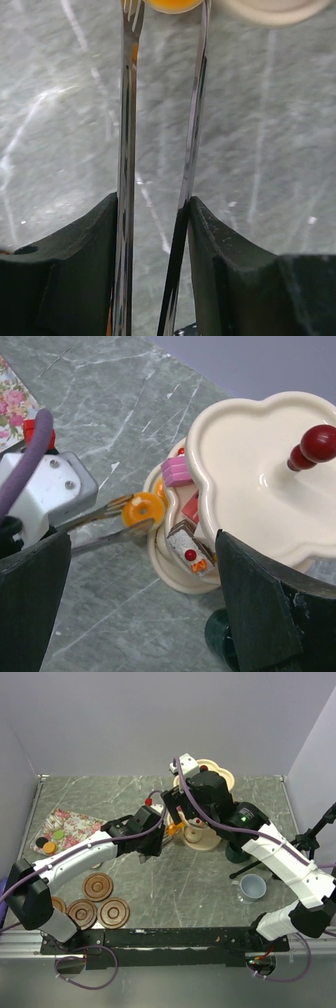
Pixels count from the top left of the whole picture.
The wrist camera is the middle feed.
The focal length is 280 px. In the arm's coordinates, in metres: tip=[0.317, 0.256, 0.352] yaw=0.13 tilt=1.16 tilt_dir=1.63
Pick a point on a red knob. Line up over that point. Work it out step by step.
Red knob: at (318, 444)
Spot straight below the gripper: (118, 567)
Gap right in the picture: about 0.137 m
Gap up in the picture: about 0.077 m
Picture right, in the arm's axes = (cos(yaw), sin(yaw)) = (cos(0.13), sin(0.13)) = (0.992, 0.130)
Picture up, in the arm's axes = (-sin(yaw), cos(yaw)) = (-0.130, 0.992)
Move = gap right * picture right + gap up * picture up = 0.137 * (0.992, 0.130) + 0.077 * (-0.130, 0.992) = (0.126, 0.094) m
New position = tip + move = (0.317, 0.256) + (0.126, 0.094) = (0.443, 0.350) m
Distance to move = sqrt(0.126^2 + 0.094^2) = 0.157 m
Lined up to begin with (within 0.02 m)? 0.157 >= 0.02, so no
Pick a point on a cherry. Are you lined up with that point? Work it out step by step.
Cherry: at (190, 556)
Spot straight below the gripper: (118, 567)
Gap right in the picture: about 0.076 m
Gap up in the picture: about 0.005 m
Picture right, in the arm's axes = (cos(yaw), sin(yaw)) = (cos(0.13), sin(0.13)) = (0.992, 0.130)
Picture up, in the arm's axes = (-sin(yaw), cos(yaw)) = (-0.130, 0.992)
Move = gap right * picture right + gap up * picture up = 0.076 * (0.992, 0.130) + 0.005 * (-0.130, 0.992) = (0.075, 0.015) m
New position = tip + move = (0.317, 0.256) + (0.075, 0.015) = (0.392, 0.271) m
Distance to move = sqrt(0.075^2 + 0.015^2) = 0.076 m
Lined up (within 0.02 m)? 0.076 >= 0.02, so no
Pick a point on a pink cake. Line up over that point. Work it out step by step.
Pink cake: at (176, 469)
Spot straight below the gripper: (118, 567)
Gap right in the picture: about 0.063 m
Gap up in the picture: about 0.114 m
Picture right, in the arm's axes = (cos(yaw), sin(yaw)) = (cos(0.13), sin(0.13)) = (0.992, 0.130)
Picture up, in the arm's axes = (-sin(yaw), cos(yaw)) = (-0.130, 0.992)
Move = gap right * picture right + gap up * picture up = 0.063 * (0.992, 0.130) + 0.114 * (-0.130, 0.992) = (0.048, 0.121) m
New position = tip + move = (0.317, 0.256) + (0.048, 0.121) = (0.365, 0.377) m
Distance to move = sqrt(0.048^2 + 0.121^2) = 0.130 m
Lined up to begin with (within 0.02 m)? 0.130 >= 0.02, so no
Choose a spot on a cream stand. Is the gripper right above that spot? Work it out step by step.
Cream stand: at (266, 469)
Spot straight below the gripper: (118, 567)
Gap right in the picture: about 0.137 m
Gap up in the picture: about 0.087 m
Picture right, in the arm's axes = (cos(yaw), sin(yaw)) = (cos(0.13), sin(0.13)) = (0.992, 0.130)
Picture up, in the arm's axes = (-sin(yaw), cos(yaw)) = (-0.130, 0.992)
Move = gap right * picture right + gap up * picture up = 0.137 * (0.992, 0.130) + 0.087 * (-0.130, 0.992) = (0.125, 0.104) m
New position = tip + move = (0.317, 0.256) + (0.125, 0.104) = (0.442, 0.360) m
Distance to move = sqrt(0.125^2 + 0.104^2) = 0.163 m
Lined up (within 0.02 m)? 0.163 >= 0.02, so no
